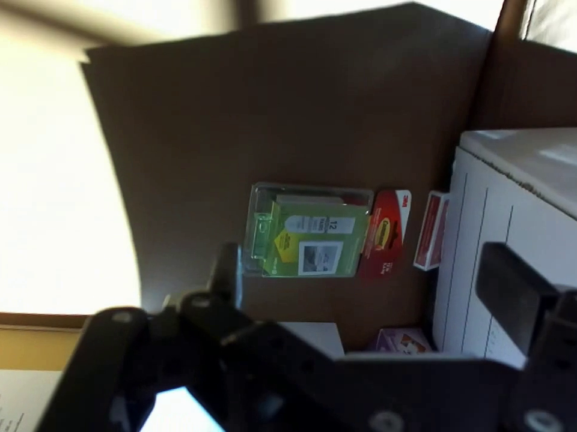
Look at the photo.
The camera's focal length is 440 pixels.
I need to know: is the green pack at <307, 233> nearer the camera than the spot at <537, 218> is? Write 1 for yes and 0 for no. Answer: 0
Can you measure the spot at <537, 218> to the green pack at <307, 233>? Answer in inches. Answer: Just about 7.8 in.
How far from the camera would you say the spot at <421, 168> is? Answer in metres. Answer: It's 0.463 m away.
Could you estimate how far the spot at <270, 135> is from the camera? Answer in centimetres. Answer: About 41.8 cm.
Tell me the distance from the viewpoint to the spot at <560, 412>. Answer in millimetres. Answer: 71 mm, roughly.
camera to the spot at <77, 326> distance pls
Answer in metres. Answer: 0.441 m or so.
